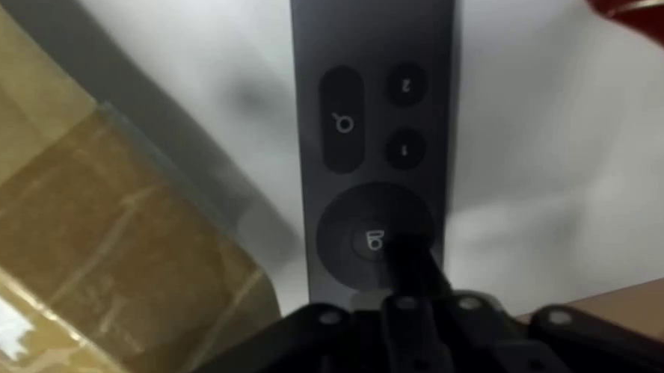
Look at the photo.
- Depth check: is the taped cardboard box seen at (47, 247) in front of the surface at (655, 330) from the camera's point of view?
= yes
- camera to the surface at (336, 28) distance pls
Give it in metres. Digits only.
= 0.159
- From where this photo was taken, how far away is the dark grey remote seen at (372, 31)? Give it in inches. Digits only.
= 6.3
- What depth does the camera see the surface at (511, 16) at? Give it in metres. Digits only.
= 0.167
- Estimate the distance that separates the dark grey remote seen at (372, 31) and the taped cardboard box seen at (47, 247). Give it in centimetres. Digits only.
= 10.3
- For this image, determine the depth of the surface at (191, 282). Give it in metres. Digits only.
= 0.126
